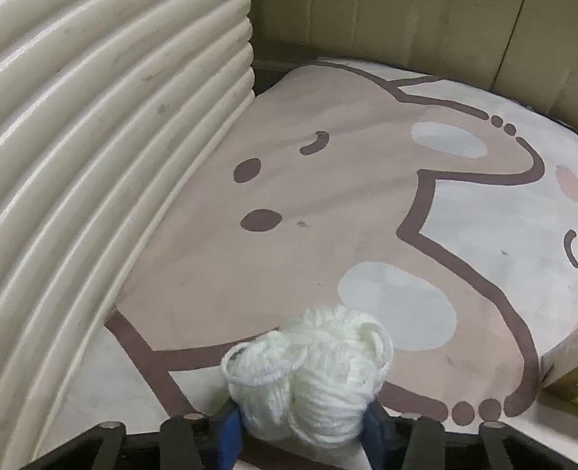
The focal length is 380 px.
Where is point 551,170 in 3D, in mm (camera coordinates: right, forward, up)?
(222, 272, 67)

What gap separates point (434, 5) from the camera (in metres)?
0.304

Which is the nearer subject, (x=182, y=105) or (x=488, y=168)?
(x=182, y=105)

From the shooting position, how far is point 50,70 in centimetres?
12.6

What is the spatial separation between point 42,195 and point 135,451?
11.9 centimetres

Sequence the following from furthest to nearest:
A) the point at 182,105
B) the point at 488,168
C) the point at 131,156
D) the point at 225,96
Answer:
1. the point at 225,96
2. the point at 488,168
3. the point at 182,105
4. the point at 131,156

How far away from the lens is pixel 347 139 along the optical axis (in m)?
0.280

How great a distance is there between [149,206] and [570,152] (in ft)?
1.204

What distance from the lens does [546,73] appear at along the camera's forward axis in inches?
11.88

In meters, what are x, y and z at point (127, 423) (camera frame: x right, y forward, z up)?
(-0.077, 0.152, -0.085)

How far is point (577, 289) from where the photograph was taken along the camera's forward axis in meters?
0.195

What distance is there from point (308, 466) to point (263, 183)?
0.174 meters

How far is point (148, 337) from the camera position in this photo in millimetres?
183

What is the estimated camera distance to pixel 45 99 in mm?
129

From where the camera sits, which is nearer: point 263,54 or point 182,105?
point 182,105

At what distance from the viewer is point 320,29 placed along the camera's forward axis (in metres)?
0.366

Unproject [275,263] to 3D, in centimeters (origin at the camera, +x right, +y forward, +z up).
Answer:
(-0.7, 20.8, -1.5)

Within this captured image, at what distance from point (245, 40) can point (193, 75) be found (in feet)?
0.254

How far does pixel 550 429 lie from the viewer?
0.456 feet

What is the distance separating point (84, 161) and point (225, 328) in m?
0.110

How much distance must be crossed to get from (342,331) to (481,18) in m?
0.342

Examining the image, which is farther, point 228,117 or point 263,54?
point 263,54

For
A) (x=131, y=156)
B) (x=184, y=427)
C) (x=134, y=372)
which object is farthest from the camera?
(x=131, y=156)
